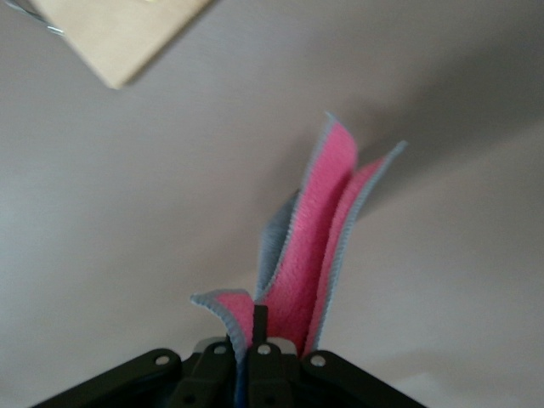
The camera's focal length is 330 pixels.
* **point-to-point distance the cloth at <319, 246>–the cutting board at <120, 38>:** 0.243 m
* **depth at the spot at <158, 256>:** 0.408 m
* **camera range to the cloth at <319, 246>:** 0.187 m
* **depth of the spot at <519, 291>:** 0.375 m
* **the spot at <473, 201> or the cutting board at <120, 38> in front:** the cutting board at <120, 38>
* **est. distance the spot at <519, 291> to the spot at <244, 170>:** 0.343 m
